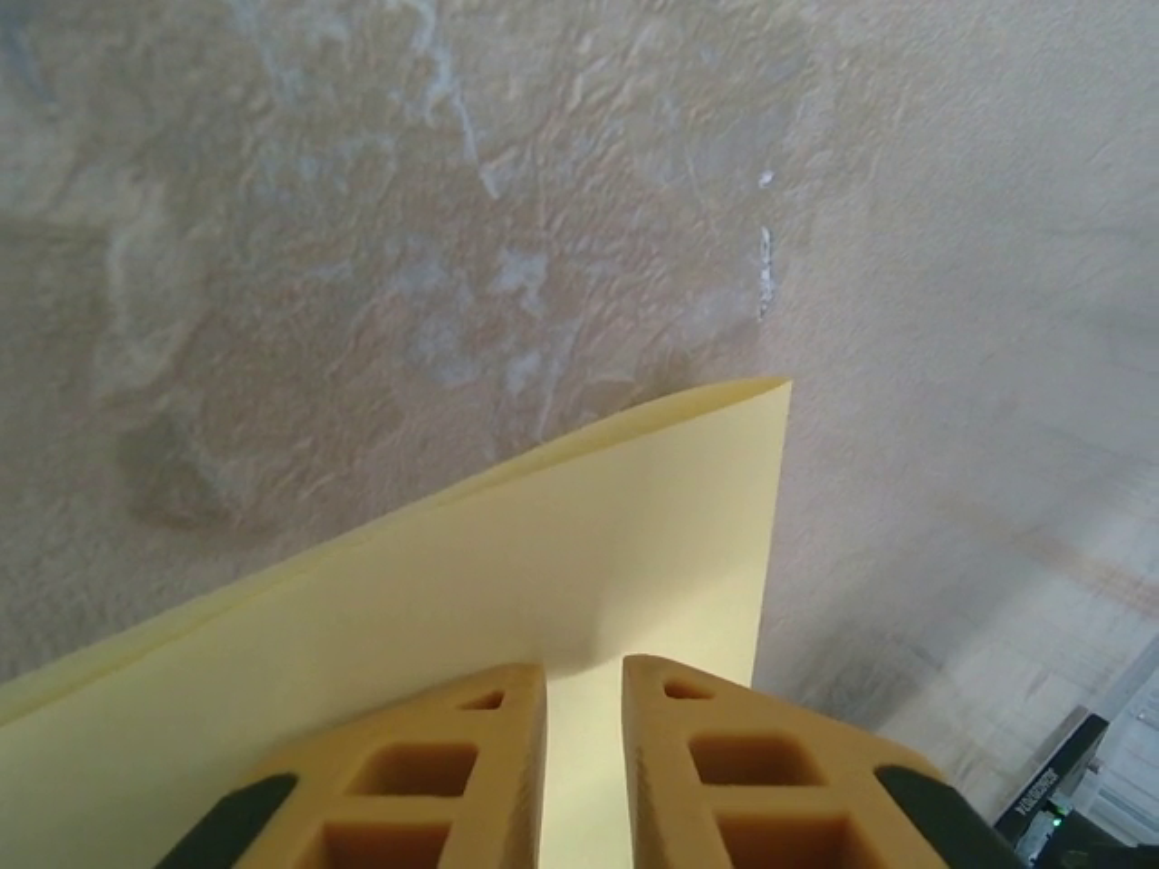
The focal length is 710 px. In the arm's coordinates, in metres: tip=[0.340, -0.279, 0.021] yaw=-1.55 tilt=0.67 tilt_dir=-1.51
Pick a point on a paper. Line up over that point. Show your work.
Paper: at (609, 544)
Going straight down, the gripper lands at: (566, 676)
Offset right in the picture ≈ 0.006 m
Offset up in the picture ≈ 0.020 m
Picture right, in the arm's axes = (cos(yaw), sin(yaw)) = (cos(-1.55), sin(-1.55)) = (0.021, -1.000)
Picture up, in the arm's axes = (-sin(yaw), cos(yaw)) = (1.000, 0.021)
Move = offset right * picture right + offset up * picture up = 0.006 * (0.021, -1.000) + 0.020 * (1.000, 0.021) = (0.020, -0.006) m
Target = tip + move = (0.340, -0.279) + (0.020, -0.006) = (0.360, -0.285) m
Distance to move = sqrt(0.020^2 + (-0.006)^2) = 0.021 m
Lined up before moving (within 0.02 m)? 0.021 >= 0.02, so no
